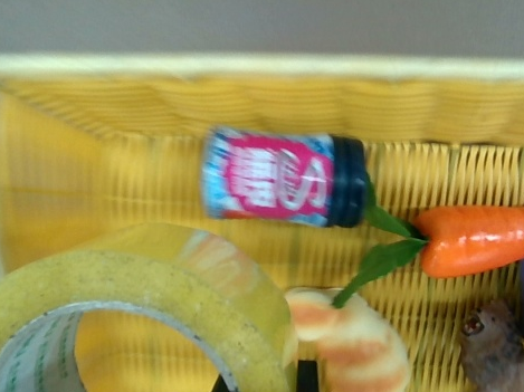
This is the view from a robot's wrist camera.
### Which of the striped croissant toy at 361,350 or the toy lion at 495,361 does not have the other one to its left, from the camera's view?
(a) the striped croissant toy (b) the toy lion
(a) the striped croissant toy

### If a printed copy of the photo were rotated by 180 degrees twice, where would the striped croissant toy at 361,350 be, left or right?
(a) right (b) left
(a) right

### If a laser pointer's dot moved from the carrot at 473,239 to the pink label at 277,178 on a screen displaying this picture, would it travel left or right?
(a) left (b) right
(a) left

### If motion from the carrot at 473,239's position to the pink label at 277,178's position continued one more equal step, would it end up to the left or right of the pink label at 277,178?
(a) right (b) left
(b) left

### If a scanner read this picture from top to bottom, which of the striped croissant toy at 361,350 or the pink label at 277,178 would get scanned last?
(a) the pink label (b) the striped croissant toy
(b) the striped croissant toy

